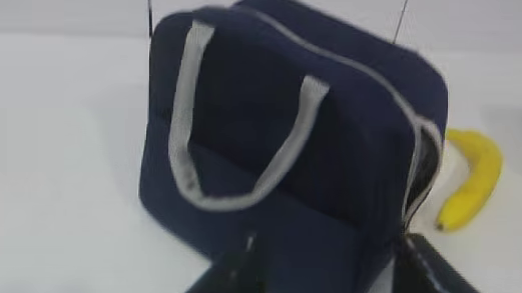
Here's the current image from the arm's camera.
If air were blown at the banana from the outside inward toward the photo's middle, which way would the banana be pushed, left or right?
left
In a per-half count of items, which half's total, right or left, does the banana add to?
right
